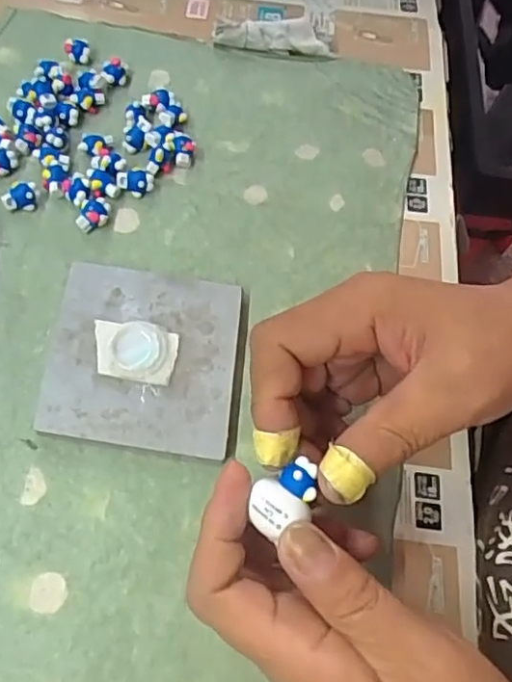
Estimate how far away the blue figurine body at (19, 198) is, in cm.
36.1
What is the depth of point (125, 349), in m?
0.32
